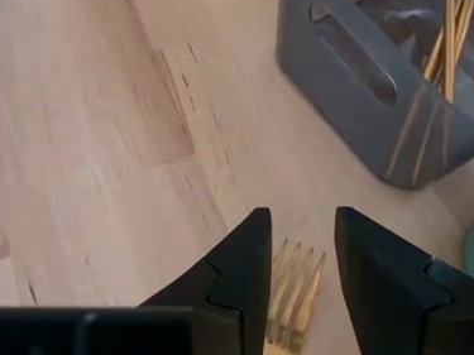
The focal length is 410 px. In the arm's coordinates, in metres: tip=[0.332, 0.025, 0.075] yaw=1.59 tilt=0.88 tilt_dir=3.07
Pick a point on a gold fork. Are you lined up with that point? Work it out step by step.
Gold fork: at (290, 293)
Spot straight below the gripper: (272, 289)
Error right in the image ≈ 0.008 m
Error up in the image ≈ -0.002 m
Image right, in the arm's axes = (cos(yaw), sin(yaw)) = (cos(1.59), sin(1.59)) = (-0.019, 1.000)
Image up, in the arm's axes = (-sin(yaw), cos(yaw)) = (-1.000, -0.019)
Move = error right × image right + error up × image up = 0.008 × (-0.019, 1.000) + (-0.002) × (-1.000, -0.019) = (0.002, 0.008) m
Target = tip + move = (0.332, 0.025) + (0.002, 0.008) = (0.334, 0.033) m
Distance to move = √(0.002² + 0.008²) = 0.008 m
Lined up (within 0.02 m)? 0.008 < 0.02, so yes
